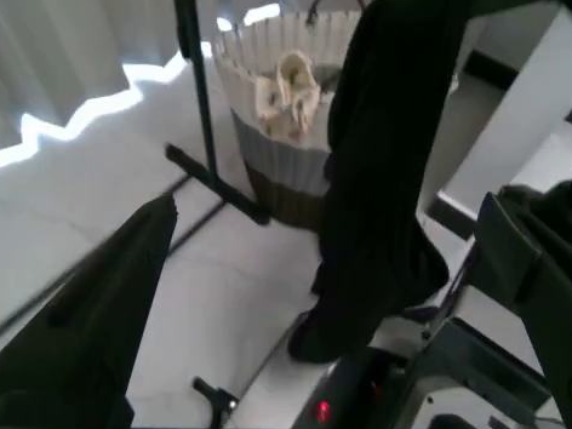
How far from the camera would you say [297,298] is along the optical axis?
1.011 metres

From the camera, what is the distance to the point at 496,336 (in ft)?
1.519

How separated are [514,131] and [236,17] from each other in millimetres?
1065

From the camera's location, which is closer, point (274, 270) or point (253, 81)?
point (253, 81)

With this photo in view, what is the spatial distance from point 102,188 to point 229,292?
0.495 meters

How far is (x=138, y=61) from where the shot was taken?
4.203ft

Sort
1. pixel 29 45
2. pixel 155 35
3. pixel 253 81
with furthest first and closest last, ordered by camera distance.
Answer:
pixel 155 35 > pixel 29 45 > pixel 253 81

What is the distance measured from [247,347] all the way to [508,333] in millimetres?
613

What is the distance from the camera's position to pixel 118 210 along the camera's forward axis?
112.0 centimetres

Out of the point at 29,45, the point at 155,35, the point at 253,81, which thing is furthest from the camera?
the point at 155,35

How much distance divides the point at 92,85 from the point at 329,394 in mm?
1119

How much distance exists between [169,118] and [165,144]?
115 mm

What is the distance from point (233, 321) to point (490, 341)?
637 mm

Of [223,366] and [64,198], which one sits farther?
[64,198]

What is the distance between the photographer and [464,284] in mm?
504

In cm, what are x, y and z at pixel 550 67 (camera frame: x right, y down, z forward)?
(50.6, -28.2, 74.2)

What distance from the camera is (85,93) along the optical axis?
4.053 ft

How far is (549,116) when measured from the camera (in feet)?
2.631

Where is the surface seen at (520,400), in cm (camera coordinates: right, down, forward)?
(27.5, 21.8, 45.3)

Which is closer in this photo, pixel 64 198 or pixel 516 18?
pixel 64 198

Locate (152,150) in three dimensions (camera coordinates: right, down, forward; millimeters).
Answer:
(-417, -198, 1244)

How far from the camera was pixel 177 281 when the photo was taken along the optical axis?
1.017 metres

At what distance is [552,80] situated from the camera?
0.757 m
